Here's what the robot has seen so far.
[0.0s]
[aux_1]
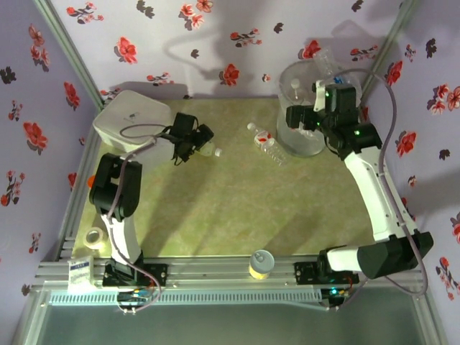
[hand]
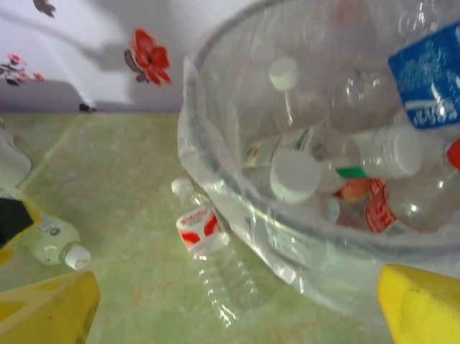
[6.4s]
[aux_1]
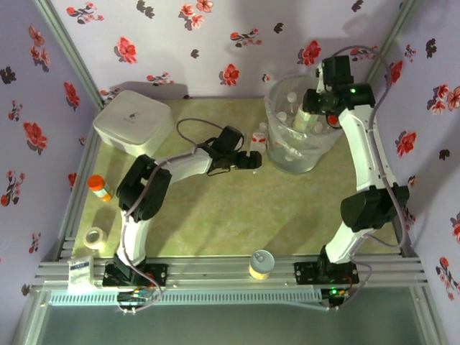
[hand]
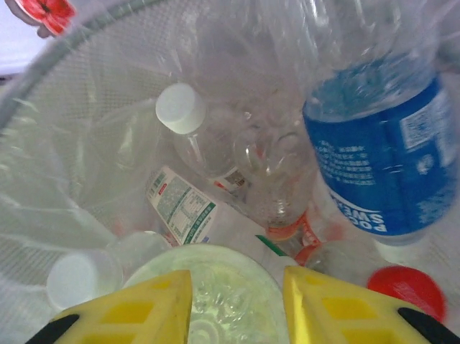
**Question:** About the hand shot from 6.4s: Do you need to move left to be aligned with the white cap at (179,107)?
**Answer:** Yep.

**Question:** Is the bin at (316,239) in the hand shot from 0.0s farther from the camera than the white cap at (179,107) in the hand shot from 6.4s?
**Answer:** Nope.

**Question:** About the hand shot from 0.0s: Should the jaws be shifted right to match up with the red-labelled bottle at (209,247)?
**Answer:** Nope.

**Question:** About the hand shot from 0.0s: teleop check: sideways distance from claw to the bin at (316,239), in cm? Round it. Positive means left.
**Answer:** -4

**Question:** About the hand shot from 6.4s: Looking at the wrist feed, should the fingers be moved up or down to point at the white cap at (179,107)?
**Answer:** up

